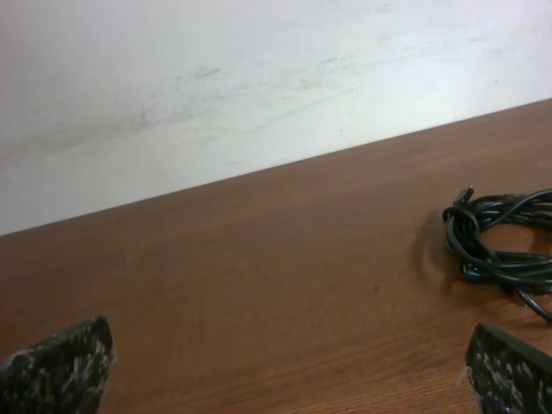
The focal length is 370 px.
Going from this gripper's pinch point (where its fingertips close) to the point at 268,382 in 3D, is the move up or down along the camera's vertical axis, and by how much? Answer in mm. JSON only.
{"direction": "down", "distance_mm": 99}

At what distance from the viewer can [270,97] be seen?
0.58 metres

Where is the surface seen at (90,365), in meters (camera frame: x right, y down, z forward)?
(-0.042, 0.036, 0.087)

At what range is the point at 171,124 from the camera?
1.951 ft

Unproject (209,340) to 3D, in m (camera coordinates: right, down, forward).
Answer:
(-0.058, 0.119, 0.334)

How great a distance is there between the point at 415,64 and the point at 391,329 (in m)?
0.44

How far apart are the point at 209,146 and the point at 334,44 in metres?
0.25

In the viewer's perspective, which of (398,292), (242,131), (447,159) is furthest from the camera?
(242,131)

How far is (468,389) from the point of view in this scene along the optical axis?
23.7 centimetres

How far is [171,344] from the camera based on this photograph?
34.3cm

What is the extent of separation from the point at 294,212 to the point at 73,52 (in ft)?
1.26

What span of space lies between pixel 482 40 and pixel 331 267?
0.45 meters

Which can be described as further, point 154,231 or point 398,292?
point 154,231

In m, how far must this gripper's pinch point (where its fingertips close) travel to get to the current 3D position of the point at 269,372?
0.22

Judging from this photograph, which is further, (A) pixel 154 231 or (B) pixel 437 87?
(B) pixel 437 87

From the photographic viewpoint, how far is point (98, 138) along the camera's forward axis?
59.8 cm

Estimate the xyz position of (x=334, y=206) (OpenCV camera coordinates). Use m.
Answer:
(0.075, -0.001, 0.480)

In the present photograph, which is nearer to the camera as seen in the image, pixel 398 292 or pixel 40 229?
pixel 398 292

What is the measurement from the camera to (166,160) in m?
0.62

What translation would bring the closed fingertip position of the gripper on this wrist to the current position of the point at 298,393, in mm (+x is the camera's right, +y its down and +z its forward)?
(12, 101, 173)

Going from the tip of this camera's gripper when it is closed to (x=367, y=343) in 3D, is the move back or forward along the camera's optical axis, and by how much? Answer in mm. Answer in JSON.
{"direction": "forward", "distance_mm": 194}

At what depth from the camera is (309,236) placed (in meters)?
0.43

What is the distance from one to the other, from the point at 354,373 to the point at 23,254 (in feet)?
1.76

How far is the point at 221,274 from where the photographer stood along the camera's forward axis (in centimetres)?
41.5

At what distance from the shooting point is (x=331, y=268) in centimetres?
37.6

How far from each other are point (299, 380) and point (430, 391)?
3.65 inches

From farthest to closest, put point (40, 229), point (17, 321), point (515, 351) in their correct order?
point (40, 229) → point (17, 321) → point (515, 351)
